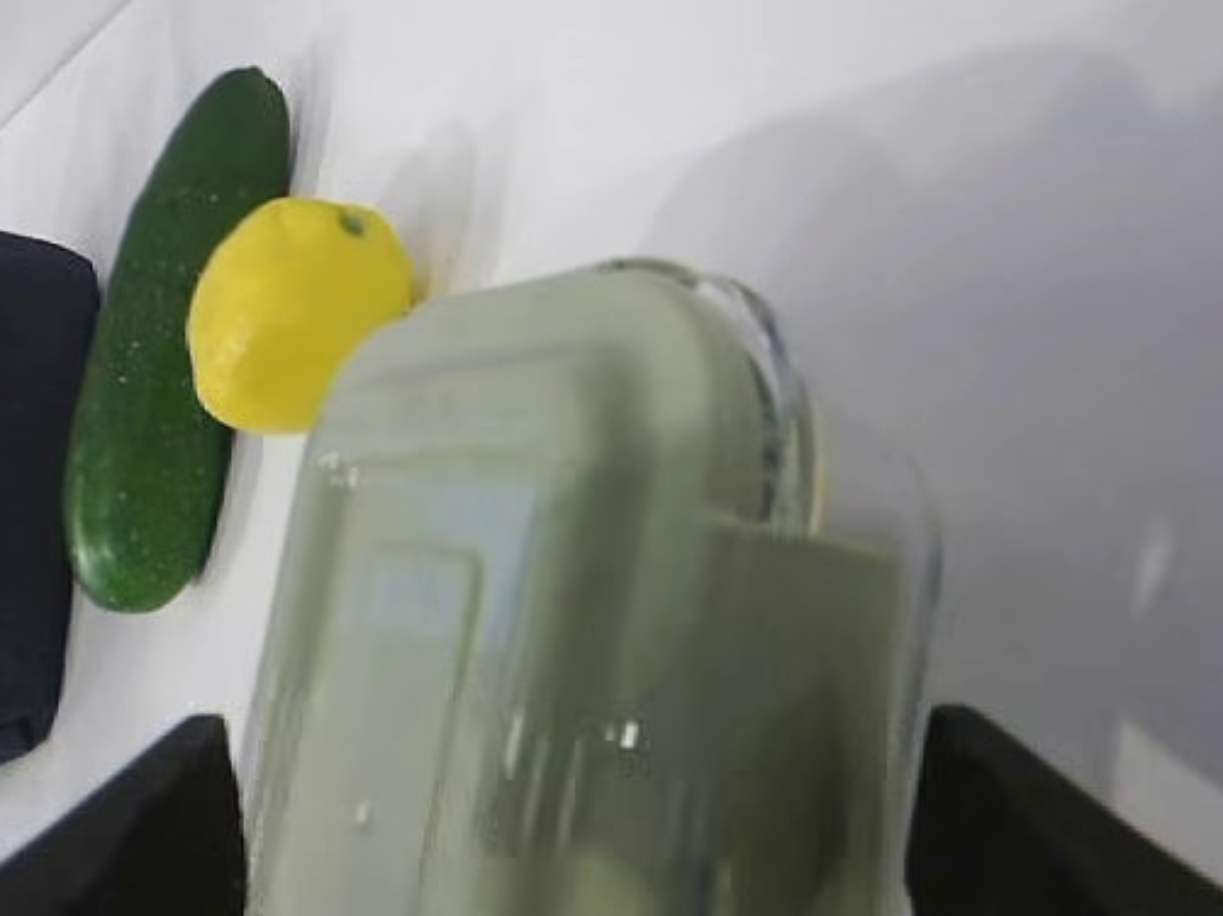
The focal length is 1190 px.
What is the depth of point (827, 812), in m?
0.118
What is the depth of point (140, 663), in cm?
40.5
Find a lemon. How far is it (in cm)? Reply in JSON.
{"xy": [313, 274], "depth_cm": 26.4}
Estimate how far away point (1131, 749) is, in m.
0.136
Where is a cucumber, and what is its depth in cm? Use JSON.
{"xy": [149, 456], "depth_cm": 35.0}
